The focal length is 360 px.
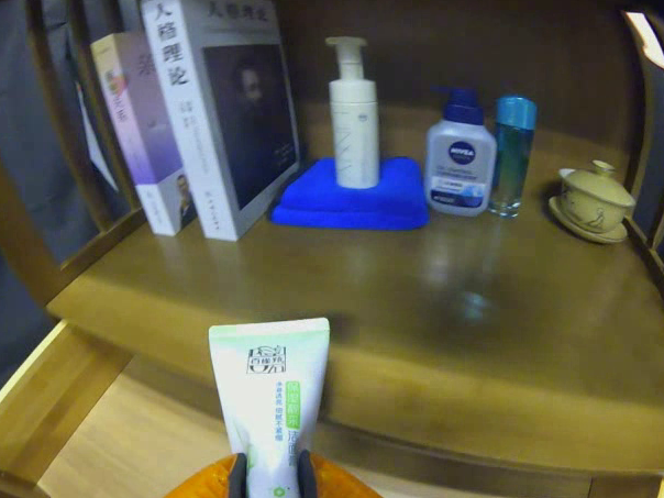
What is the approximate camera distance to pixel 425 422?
0.494ft

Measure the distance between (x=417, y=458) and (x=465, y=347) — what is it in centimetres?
13.1

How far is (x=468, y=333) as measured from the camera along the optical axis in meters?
0.202

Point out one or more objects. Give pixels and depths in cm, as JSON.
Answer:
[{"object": "counter", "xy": [447, 344], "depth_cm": 19.6}, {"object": "white-and-green tube", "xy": [269, 399], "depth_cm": 13.9}, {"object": "blue cloth", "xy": [351, 199], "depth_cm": 31.9}, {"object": "bottle marked NIVEA", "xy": [460, 163], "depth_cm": 29.9}, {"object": "open drawer", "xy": [140, 443], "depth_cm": 24.3}, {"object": "white pump bottle", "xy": [353, 119], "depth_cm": 31.7}]

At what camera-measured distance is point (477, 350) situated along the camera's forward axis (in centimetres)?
19.0

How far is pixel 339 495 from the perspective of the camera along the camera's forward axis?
0.089m

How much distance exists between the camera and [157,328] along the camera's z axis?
0.216m

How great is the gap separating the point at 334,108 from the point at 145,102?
0.168m

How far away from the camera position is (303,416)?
13.5 centimetres

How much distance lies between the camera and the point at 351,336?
8.04 inches

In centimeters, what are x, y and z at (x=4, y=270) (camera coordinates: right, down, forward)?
(-74.0, 1.1, 57.6)

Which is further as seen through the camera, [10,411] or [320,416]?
[10,411]

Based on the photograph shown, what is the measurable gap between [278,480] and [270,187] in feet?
0.978

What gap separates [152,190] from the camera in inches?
11.66

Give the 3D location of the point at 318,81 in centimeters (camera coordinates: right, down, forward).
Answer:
(-0.8, -23.2, 38.9)

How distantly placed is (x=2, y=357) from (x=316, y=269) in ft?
2.948

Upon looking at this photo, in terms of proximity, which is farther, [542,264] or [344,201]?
[344,201]
